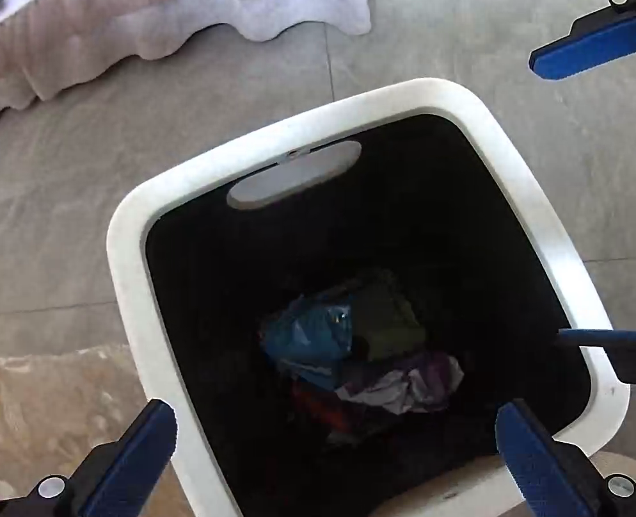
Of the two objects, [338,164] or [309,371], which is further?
[309,371]

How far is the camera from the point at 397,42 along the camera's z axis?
0.574 m

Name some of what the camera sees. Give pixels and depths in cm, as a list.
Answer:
- white-rimmed bin (127, 280): 16.6 cm
- grey tiled floor (204, 88): 56.7 cm
- blue wrapper (310, 328): 37.4 cm

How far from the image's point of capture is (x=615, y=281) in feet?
1.400

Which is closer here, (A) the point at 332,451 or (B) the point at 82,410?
(B) the point at 82,410

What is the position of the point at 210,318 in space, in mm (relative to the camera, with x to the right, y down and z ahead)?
(-69, 38, 245)

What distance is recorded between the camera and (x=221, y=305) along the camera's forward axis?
0.283 meters

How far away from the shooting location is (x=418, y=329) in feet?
1.322

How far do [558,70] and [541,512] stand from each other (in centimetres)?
14.4

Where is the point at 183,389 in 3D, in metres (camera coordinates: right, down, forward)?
(-0.057, 0.054, 0.153)

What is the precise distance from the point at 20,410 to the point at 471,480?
0.716ft

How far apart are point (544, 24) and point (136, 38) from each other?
74.6cm

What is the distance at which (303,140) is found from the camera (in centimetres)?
18.9

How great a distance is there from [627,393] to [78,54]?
2.573ft

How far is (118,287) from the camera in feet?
0.536

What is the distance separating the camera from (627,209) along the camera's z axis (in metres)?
0.458

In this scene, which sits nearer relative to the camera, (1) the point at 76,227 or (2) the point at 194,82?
(1) the point at 76,227

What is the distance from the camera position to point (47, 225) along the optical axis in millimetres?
519
